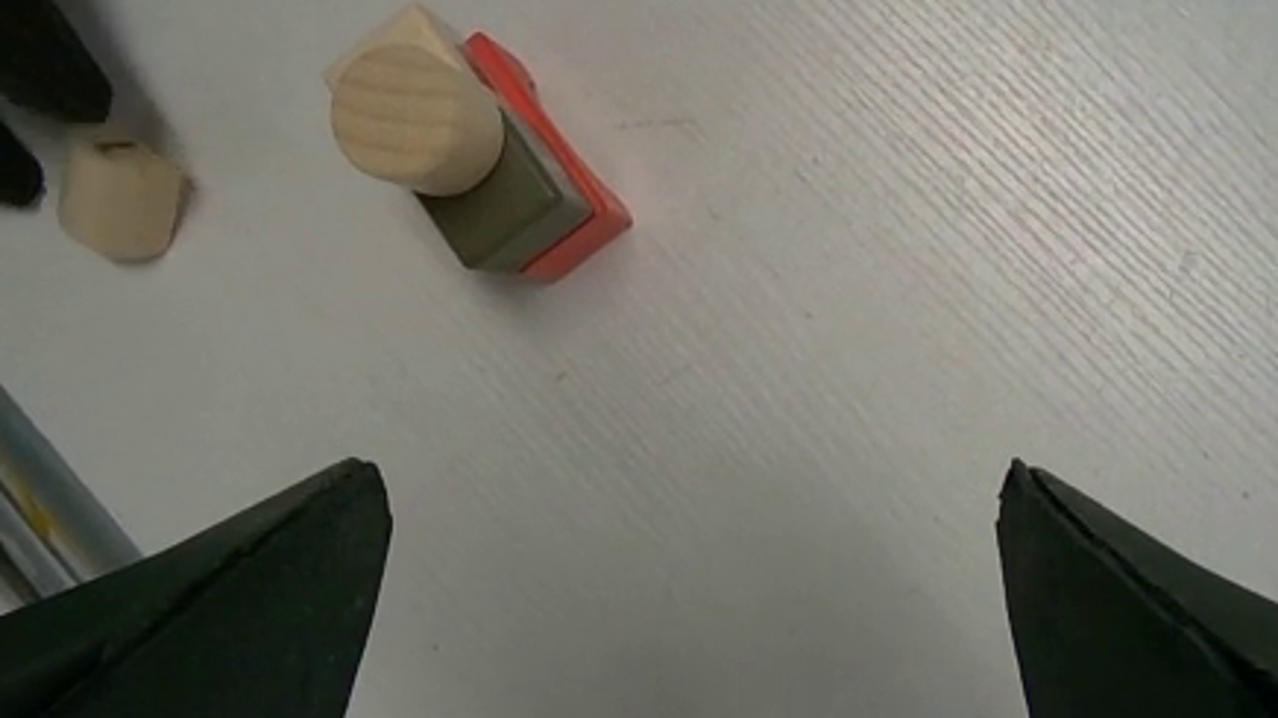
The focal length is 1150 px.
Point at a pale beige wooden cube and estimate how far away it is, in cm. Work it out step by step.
Pixel: (124, 191)
Opposite edges: (106, 255), (134, 141)
Span in the image = sqrt((134 - 106)^2 + (255 - 141)^2) = 117 px
True span: about 3.5 cm
Distance from the camera = focal length * true span / span in the image = 1150 * 3.5 / 117 = 34.4 cm
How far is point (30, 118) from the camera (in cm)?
35.4
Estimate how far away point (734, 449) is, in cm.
31.9
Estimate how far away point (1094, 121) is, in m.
0.303
